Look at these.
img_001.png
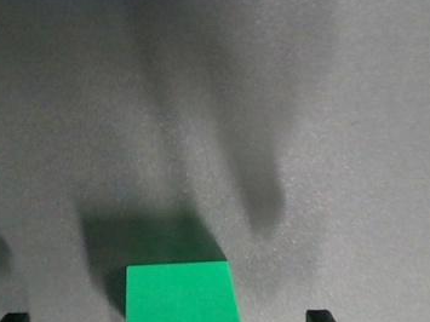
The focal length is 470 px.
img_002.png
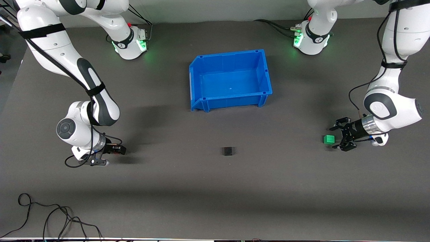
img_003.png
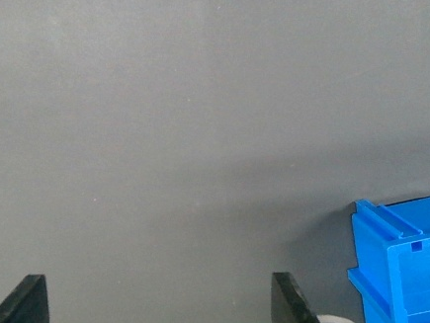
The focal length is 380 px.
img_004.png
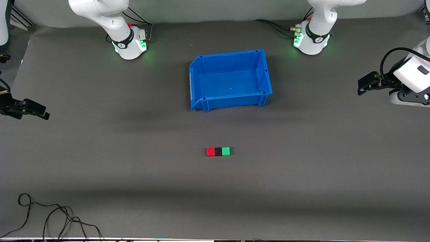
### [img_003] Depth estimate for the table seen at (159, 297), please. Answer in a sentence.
The z-distance from the camera to the table seen at (159, 297) is 63.3 centimeters.

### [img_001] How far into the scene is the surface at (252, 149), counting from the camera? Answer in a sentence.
Relative to the camera, the surface at (252, 149) sits at a depth of 13.4 centimeters.

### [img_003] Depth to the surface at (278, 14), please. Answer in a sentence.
The distance from the camera to the surface at (278, 14) is 54.3 centimeters.

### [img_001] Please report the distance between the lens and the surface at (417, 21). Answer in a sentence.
Along the camera's viewing axis, the surface at (417, 21) is 11.8 centimeters out.

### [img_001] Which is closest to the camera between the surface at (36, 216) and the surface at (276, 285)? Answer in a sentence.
Looking at the surface at (36, 216) and the surface at (276, 285), what sits nearer the lens is the surface at (36, 216).

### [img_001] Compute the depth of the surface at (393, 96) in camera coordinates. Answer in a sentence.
The distance from the camera to the surface at (393, 96) is 13.0 centimeters.

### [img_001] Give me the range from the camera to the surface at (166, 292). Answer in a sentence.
Along the camera's viewing axis, the surface at (166, 292) is 14.8 centimeters out.

